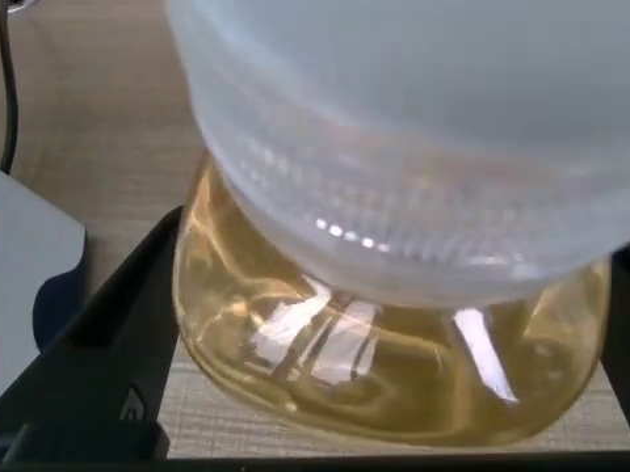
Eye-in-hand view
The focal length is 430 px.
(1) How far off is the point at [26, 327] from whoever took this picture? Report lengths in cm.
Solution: 16.4 cm
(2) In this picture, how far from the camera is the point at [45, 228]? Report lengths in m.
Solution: 0.183 m
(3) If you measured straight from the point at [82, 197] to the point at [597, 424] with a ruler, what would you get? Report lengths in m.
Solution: 0.272 m
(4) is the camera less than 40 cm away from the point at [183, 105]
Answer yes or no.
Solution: Yes
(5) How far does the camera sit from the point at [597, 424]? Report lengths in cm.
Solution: 16.8 cm
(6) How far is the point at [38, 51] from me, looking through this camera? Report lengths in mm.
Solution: 295 mm
